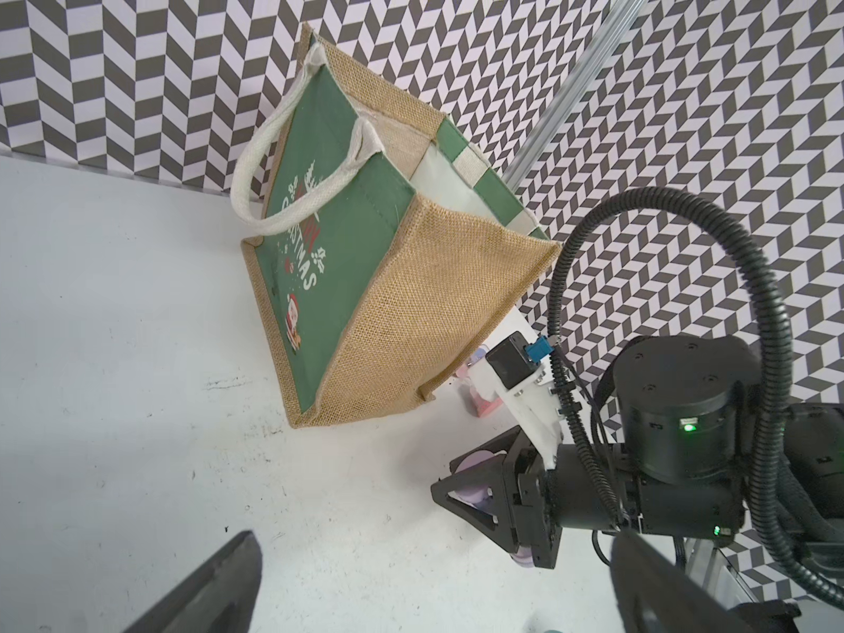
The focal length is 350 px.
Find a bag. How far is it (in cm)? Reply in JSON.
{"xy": [394, 260], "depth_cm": 23.3}
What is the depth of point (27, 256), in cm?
29.9
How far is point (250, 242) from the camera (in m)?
0.436
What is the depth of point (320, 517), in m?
0.296
